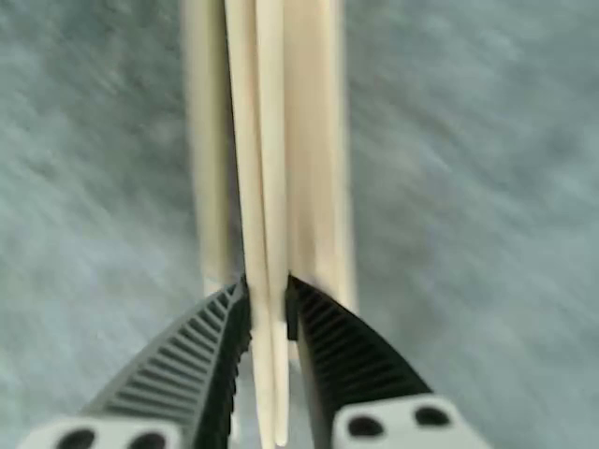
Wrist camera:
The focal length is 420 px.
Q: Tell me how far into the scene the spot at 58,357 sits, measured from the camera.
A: 147mm, roughly.
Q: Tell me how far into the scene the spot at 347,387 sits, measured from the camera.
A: 83mm, roughly.
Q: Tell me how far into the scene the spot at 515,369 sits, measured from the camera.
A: 140mm, roughly.
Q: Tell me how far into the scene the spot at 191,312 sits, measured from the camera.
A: 105mm, roughly.
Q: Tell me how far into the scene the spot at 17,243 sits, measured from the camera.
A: 126mm, roughly.
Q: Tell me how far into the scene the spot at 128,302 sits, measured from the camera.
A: 137mm, roughly.
